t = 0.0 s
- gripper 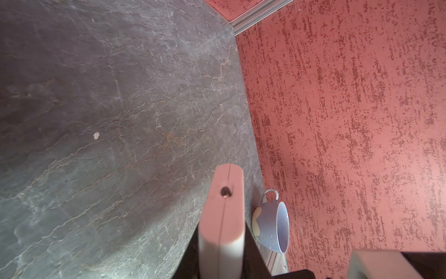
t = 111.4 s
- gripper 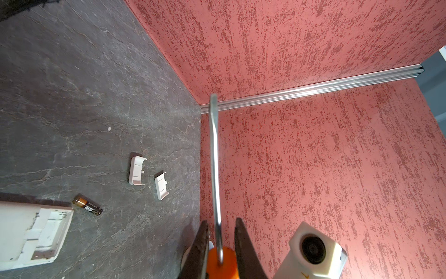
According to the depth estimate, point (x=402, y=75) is 64.6 centimetres from the camera.
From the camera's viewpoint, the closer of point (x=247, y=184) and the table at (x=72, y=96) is the table at (x=72, y=96).
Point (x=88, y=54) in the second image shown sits 26.1 centimetres from the camera.
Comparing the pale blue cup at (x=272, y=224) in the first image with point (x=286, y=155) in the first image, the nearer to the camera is the pale blue cup at (x=272, y=224) in the first image.
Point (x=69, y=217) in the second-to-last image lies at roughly 14.7 centimetres from the camera.
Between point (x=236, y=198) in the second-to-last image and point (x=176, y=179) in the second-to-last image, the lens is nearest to point (x=236, y=198) in the second-to-last image.
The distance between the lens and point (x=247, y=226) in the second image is 64.3 centimetres.
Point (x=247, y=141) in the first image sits 49.6 centimetres from the camera.
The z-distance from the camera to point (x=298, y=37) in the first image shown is 48.7 centimetres.
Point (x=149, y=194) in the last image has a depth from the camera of 36.9 centimetres.
